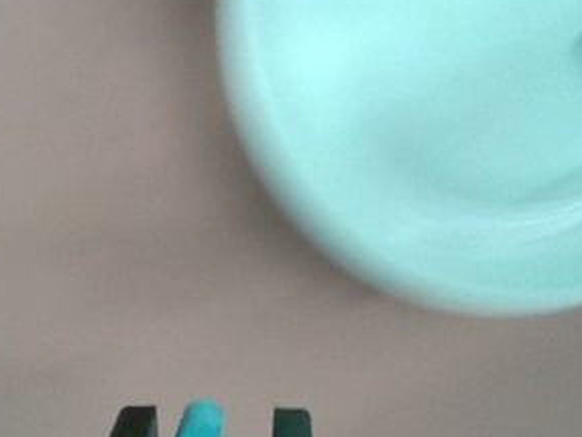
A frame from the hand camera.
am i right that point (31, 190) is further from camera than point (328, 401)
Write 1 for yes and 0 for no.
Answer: 0
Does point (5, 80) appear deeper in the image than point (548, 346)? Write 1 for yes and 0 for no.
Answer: 0
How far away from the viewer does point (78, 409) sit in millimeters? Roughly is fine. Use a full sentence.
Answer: The z-distance from the camera to point (78, 409) is 271 mm.
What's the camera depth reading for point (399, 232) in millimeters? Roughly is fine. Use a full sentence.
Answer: By my estimate, point (399, 232) is 254 mm from the camera.
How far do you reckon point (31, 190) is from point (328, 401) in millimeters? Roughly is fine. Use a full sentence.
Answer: Measured point to point, point (31, 190) and point (328, 401) are 129 mm apart.
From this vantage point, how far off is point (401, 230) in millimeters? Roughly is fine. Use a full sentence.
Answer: The distance from the camera to point (401, 230) is 254 mm.
